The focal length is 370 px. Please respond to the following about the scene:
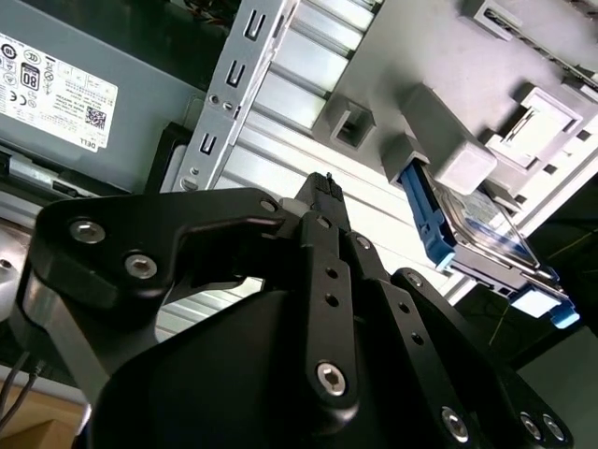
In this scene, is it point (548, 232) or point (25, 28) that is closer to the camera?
point (25, 28)

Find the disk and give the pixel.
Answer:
(478, 235)

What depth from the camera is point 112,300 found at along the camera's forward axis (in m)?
0.067

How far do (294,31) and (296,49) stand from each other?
14 millimetres

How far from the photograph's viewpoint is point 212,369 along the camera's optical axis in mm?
65

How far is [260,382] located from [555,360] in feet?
6.635

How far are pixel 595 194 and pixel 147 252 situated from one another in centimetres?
157.2

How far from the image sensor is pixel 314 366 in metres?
0.065

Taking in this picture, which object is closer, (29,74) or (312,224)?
(312,224)

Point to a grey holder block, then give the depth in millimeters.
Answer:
(443, 138), 233 millimeters

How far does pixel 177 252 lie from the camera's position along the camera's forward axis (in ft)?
0.267

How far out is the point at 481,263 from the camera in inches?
9.48

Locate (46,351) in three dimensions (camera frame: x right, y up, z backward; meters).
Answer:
(-0.055, -0.028, -0.080)

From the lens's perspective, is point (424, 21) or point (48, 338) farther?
point (424, 21)

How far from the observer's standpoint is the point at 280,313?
8.5 cm

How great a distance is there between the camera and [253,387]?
0.065 m

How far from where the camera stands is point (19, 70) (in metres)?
0.183

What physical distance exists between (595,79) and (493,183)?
11.4 centimetres

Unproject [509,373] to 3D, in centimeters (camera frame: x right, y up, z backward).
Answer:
(5.4, -3.8, -9.2)
